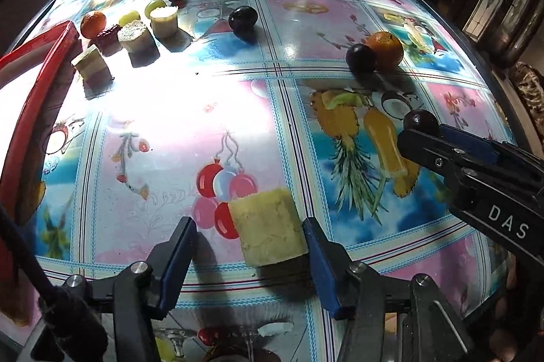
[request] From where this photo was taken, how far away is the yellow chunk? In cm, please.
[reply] 10.4 cm
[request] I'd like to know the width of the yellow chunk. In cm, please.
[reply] 2.9 cm
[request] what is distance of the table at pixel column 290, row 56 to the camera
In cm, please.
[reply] 18.6 cm
